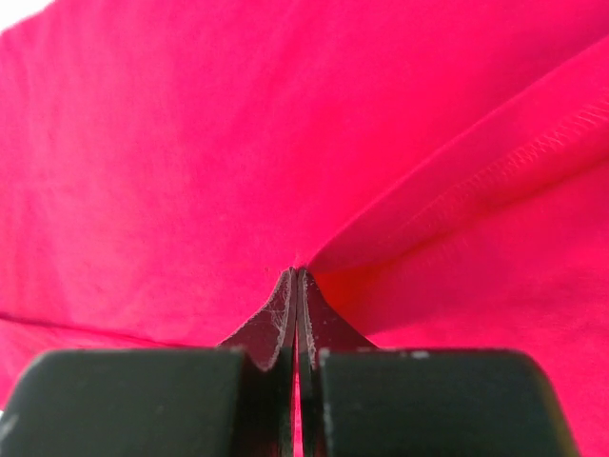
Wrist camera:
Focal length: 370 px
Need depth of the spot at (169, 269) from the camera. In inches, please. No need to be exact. 9
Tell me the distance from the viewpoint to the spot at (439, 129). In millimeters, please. 144
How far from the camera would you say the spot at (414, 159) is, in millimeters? 150
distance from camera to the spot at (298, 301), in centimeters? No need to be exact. 11
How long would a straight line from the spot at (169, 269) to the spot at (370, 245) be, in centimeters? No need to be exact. 13
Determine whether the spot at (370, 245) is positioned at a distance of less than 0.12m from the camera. nope
